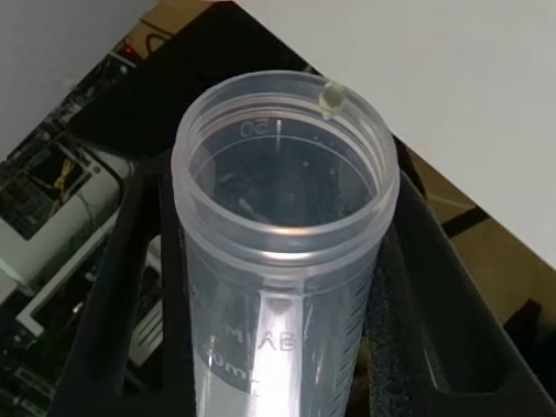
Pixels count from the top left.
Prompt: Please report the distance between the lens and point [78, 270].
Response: 9.8 feet.

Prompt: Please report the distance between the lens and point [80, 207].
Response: 9.6 feet.

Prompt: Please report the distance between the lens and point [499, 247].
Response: 6.5 feet.

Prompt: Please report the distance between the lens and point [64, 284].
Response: 9.9 feet.

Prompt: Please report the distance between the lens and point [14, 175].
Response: 9.1 feet.

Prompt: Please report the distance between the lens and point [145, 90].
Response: 3.2 feet.

